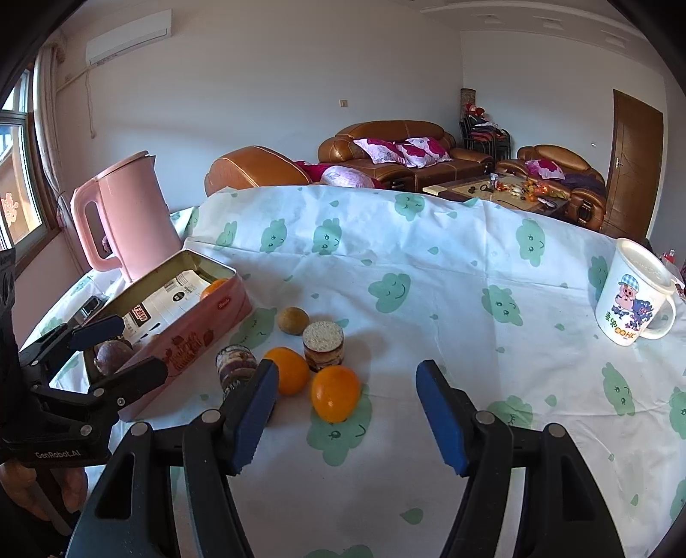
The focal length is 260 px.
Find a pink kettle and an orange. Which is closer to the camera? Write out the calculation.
Pink kettle: at (134, 241), depth ≈ 33.9 cm
Orange: at (337, 388), depth ≈ 16.9 cm
Depths: 16.9 < 33.9
Closer to the camera: orange
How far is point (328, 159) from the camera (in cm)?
238.4
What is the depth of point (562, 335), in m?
0.20
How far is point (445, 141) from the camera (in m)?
2.94
